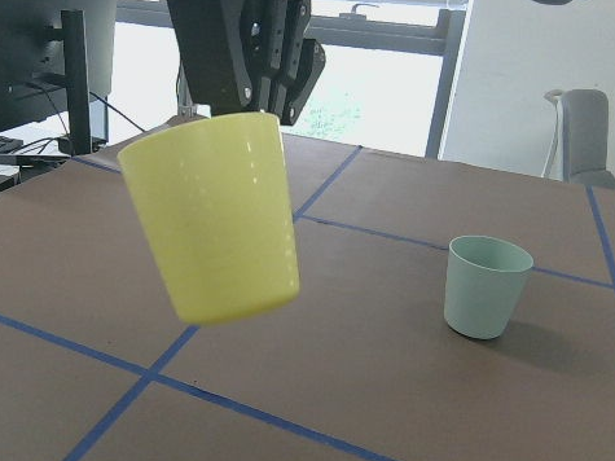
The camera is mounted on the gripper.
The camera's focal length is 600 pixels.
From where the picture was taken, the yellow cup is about 25.5cm away.
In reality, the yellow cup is 6.7cm wide.
